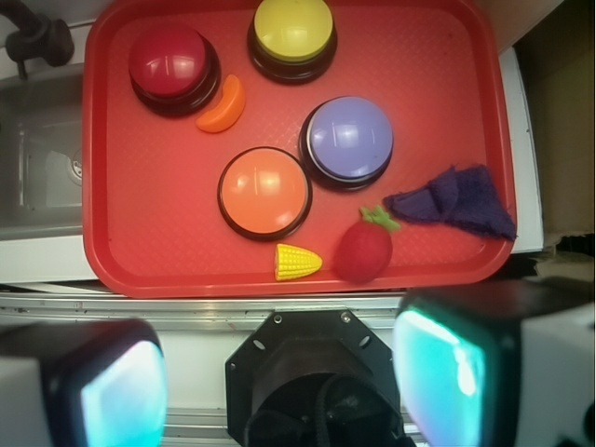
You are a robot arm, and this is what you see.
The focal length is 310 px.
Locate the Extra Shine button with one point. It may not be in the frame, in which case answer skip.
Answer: skip
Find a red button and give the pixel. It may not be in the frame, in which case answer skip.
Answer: x=169, y=60
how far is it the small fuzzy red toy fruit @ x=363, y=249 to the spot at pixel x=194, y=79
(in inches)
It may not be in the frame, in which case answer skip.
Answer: ~8.2 inches
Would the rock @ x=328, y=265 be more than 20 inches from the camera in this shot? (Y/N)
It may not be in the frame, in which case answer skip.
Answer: skip
